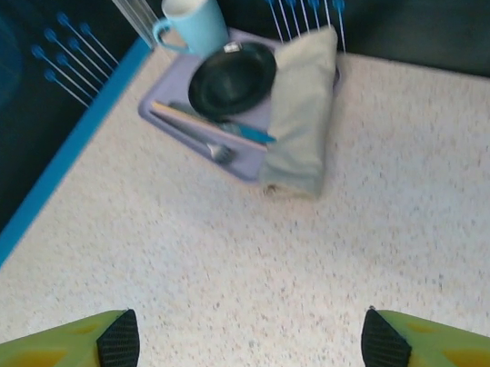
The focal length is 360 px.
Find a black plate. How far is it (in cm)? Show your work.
Position in the image: (231, 82)
Edges: (194, 107), (272, 52)
Size in the image = √((272 - 194)² + (107 - 52)²) = 95 px
Real size ≈ 14.9 cm
Distance = focal length × real size / size in the image = 360 × 14.9 / 95 = 56.5 cm
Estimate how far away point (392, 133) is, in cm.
45.5
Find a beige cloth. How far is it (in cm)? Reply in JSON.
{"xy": [302, 94], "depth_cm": 49.1}
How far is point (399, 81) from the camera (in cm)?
48.1
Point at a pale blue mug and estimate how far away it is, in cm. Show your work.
Position in the image: (191, 9)
Edges: (153, 36), (218, 7)
Size in the image = √((218 - 153)² + (36 - 7)²) = 71 px
Real size ≈ 11.4 cm
Distance = focal length × real size / size in the image = 360 × 11.4 / 71 = 57.8 cm
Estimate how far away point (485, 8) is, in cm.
37.0
